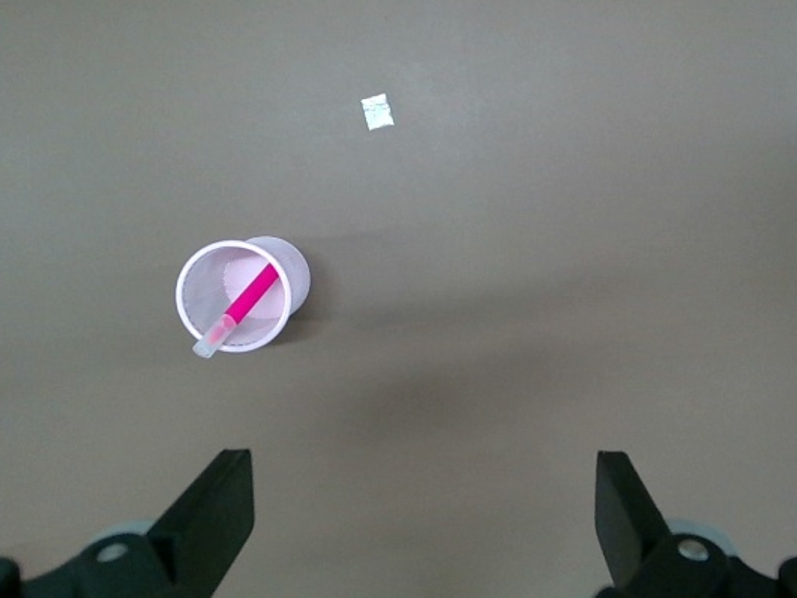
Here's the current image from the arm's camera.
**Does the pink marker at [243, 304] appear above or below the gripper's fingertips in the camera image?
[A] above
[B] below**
A

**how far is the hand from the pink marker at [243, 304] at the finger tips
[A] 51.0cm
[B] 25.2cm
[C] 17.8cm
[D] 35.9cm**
D

